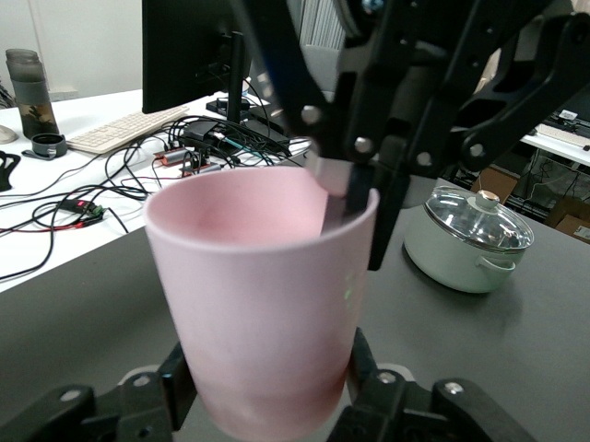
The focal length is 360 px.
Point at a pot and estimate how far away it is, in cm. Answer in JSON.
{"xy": [470, 243], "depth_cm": 69.1}
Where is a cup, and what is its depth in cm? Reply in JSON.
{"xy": [267, 275], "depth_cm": 9.1}
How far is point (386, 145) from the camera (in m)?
0.128
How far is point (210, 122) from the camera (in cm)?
109.7
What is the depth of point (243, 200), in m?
0.145
